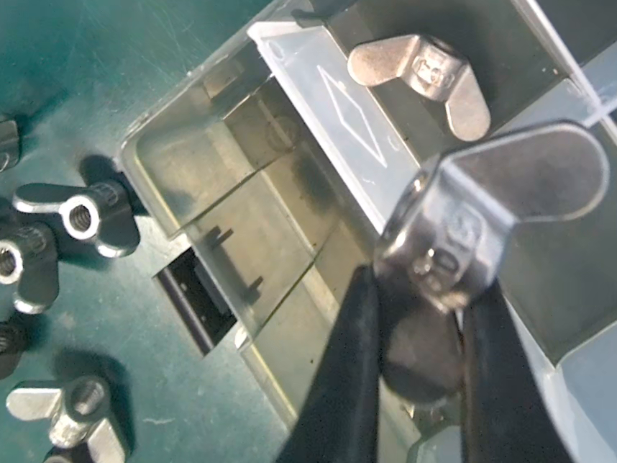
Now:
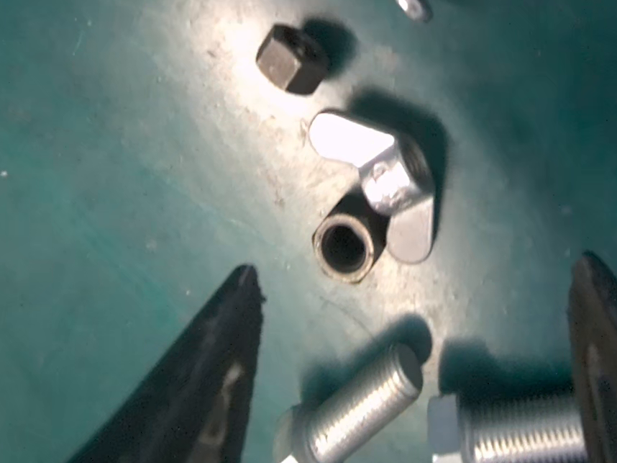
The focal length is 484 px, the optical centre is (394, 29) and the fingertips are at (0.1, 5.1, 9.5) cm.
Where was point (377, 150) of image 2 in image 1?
[52, 405]
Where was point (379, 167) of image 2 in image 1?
[55, 416]
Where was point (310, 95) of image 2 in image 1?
[7, 376]
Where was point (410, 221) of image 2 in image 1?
[100, 441]
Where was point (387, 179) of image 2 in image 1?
[59, 424]
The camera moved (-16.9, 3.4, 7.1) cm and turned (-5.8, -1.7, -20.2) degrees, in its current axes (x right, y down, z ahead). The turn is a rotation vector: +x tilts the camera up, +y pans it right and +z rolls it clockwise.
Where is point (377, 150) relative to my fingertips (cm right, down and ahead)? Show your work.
Match in image 1: (52, 405)
Lens distortion: small
Corrected for the turn = (52, 405) rotated by (5.8, 1.7, 20.2) degrees = (0, 202)
Shift in x = 0 - 377 = -377 px
Pixels from centre = 0 - 394 = -394 px
Depth = (focal length · move right - pixels from centre · move ahead) / shift = (484 · (-16.9) - (-394) · 7.1) / (-377) = (-8179.6 - (-2797.4)) / (-377) = -5382.2 / (-377) = 14.3 cm
Right of the camera ≈ -0.5 cm
Down from the camera ≈ 3.3 cm
From the fingertips = (right, down, depth) - fingertips = (-0.5, 3.3, 14.3) - (0.1, 5.1, 9.5) = (-0.6, -1.8, 4.8) cm
Between the fingers? no
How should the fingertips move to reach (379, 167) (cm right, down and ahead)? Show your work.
Match in image 1: (55, 416)
Lens distortion: small
Corrected for the turn = (55, 416) rotated by (5.8, 1.7, 20.2) degrees = (0, 212)
Shift in x = 0 - 379 = -379 px
Pixels from centre = 0 - 394 = -394 px
Depth = (focal length · move right - pixels from centre · move ahead) / shift = (484 · (-16.9) - (-394) · 7.1) / (-379) = (-8179.6 - (-2797.4)) / (-379) = -5382.2 / (-379) = 14.2 cm
Right of the camera ≈ -0.4 cm
Down from the camera ≈ 3.8 cm
From the fingertips = (right, down, depth) - fingertips = (-0.4, 3.8, 14.2) - (0.1, 5.1, 9.5) = (-0.5, -1.3, 4.7) cm
Between the fingers? no
